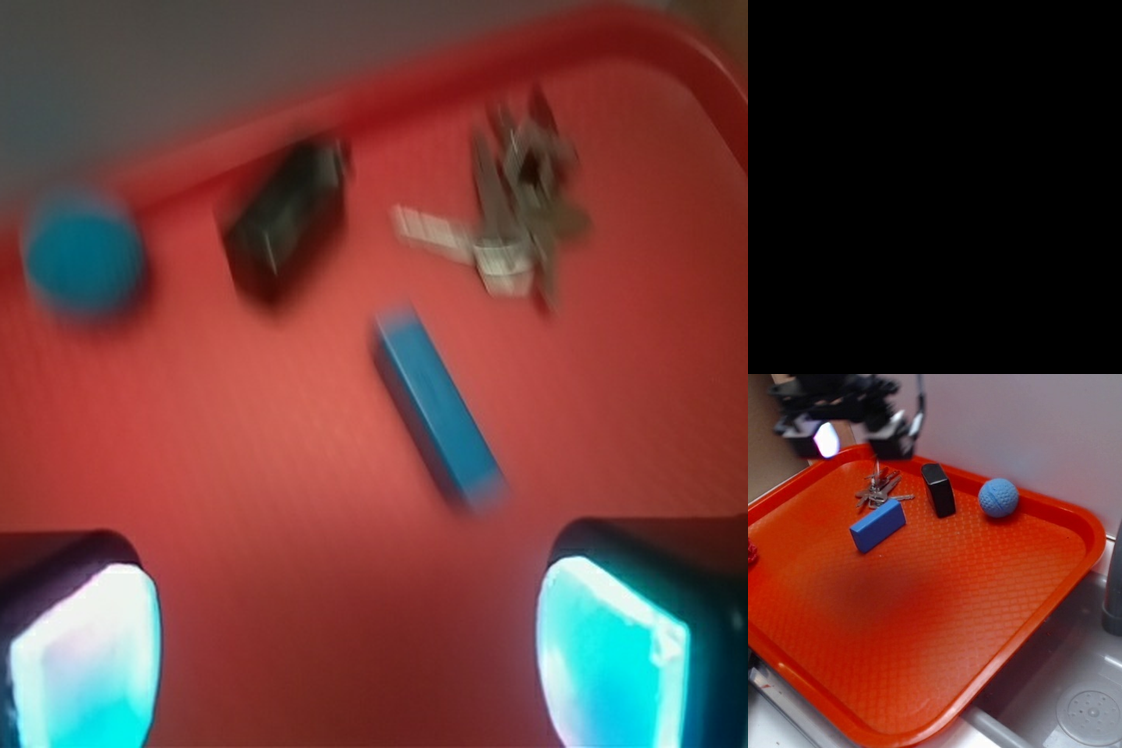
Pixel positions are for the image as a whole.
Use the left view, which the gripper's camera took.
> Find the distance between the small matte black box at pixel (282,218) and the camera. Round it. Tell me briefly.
The depth is 6 inches.
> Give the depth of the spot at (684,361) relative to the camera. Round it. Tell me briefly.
The camera is 8 inches from the spot at (684,361).
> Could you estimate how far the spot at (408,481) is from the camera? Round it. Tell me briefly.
It's roughly 7 inches from the lens.
